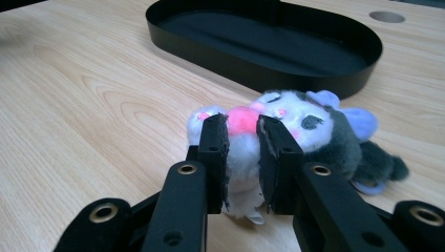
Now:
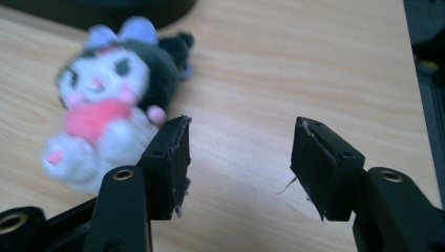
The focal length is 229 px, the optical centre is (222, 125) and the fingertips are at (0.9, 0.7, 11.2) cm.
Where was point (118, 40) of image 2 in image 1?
[333, 107]
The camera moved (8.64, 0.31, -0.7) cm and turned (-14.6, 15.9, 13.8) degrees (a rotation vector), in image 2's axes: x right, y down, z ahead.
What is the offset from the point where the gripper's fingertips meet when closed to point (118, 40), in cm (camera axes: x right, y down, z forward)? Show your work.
In image 1: (333, 107)
Lens distortion: small
Without the rotation = (333, 107) rotated by (14.6, -15.9, -13.8) degrees = (253, 32)
Parallax in x = 253 − 118 = 135 px
Pixels from centre = 253 − 222 = 31 px
Depth = (focal length × move right − pixels from centre × move ahead) ÷ parallax = (229 × 8.64 − 31 × (-0.7)) ÷ 135 = (1978.56 − (-21.7)) ÷ 135 = 2000.26 ÷ 135 = 14.8 cm
Right of the camera = (x − centre x) × depth ÷ focal length = (118 − 222) × 14.8 ÷ 229 = -6.7 cm
Down from the camera = (y − centre y) × depth ÷ focal length = (40 − 125) × 14.8 ÷ 229 = -5.5 cm
Offset = (right, down, depth) − fingertips = (-6.7, -5.5, 14.8) − (0.9, 0.7, 11.2) = (-7.6, -6.2, 3.6) cm
If I closed now, would that point be between the fingertips? no
